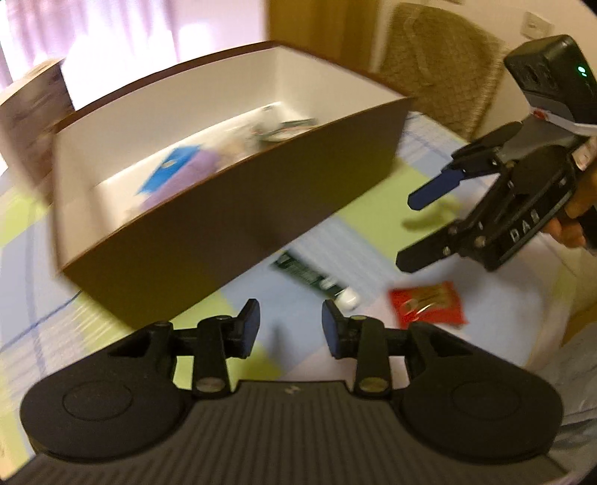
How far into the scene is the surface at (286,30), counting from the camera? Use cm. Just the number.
62.2
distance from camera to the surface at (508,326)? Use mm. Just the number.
209
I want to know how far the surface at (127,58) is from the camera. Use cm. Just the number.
96.1
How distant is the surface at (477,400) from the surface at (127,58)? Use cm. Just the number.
154.4
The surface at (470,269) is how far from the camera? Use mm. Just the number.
250
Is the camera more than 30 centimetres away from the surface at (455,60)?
yes
